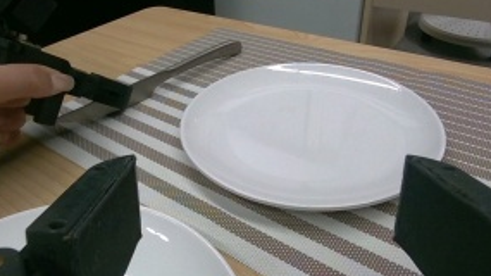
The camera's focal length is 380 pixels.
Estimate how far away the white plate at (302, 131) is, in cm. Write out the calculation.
Actual span ≈ 19.4 cm
Opposite edges: (181, 137), (445, 137)
Span in pixels = 445 - 181 = 264 px
Depth = focal length * actual span / span in pixels = 380 * 19.4 / 264 = 27.9 cm
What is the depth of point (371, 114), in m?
0.320
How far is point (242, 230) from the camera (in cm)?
23.5
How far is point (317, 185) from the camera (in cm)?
25.6
